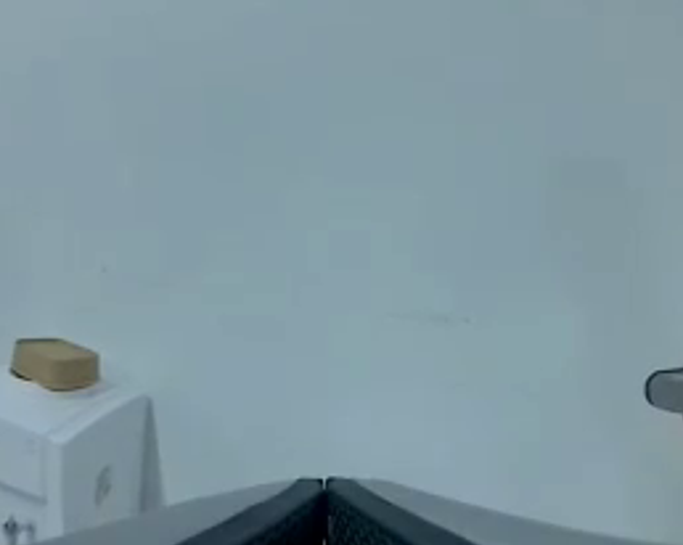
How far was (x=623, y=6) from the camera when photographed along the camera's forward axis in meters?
0.780

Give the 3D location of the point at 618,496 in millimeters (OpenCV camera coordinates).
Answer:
(640, 514, 747)

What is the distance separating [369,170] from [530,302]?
0.412 metres

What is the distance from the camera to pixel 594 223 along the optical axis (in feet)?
2.494

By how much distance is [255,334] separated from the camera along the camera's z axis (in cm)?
74.0

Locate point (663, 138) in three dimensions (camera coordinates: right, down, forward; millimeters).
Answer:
(755, -314, 771)

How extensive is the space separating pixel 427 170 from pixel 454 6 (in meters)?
0.394

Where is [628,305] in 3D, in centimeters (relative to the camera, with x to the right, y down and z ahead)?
(61.9, 7.0, 75.7)

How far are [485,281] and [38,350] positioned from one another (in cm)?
82.4

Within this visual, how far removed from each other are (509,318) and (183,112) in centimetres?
77.3

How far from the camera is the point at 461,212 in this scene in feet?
2.473

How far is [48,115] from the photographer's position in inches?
29.29

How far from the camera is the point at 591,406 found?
0.750m

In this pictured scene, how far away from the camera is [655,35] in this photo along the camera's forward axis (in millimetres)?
780

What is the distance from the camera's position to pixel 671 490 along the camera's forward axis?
2.461ft

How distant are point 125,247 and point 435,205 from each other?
61.9 cm

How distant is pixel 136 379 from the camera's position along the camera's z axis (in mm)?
733

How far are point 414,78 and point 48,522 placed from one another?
1006mm
